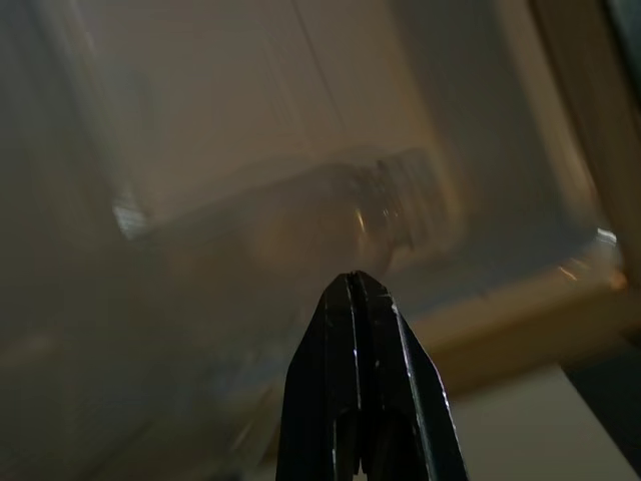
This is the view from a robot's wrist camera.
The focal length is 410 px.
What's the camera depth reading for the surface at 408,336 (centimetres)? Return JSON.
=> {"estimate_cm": 7.9}
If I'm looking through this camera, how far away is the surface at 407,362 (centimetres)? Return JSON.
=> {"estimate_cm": 7.2}
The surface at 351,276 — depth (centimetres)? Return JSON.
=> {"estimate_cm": 10.2}
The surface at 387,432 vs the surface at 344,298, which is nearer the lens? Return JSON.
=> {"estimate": "surface at 387,432"}
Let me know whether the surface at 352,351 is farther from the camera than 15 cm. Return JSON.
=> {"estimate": false}
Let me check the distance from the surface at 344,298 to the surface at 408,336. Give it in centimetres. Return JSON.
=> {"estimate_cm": 1.6}
